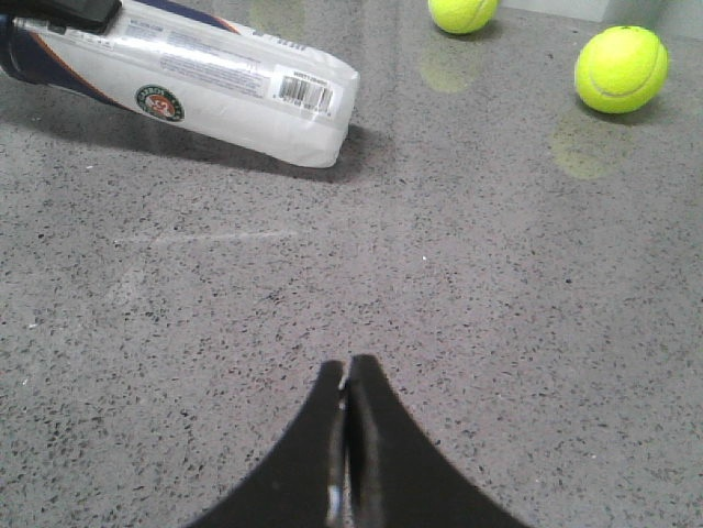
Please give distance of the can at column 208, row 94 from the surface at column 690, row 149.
Close to 363 millimetres.
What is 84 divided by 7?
12
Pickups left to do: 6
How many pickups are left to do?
6 pickups
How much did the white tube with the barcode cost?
The photo doesn't show its price, so I can't tell.
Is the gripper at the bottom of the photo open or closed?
The gripper looks closed, with its fingertips nearly together.
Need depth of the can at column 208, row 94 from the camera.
Maybe 335 millimetres.
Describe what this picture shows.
A white and dark tube with a barcode lies on a speckled grey surface near two yellow-green tennis balls, with dark gripper fingers at the bottom edge.
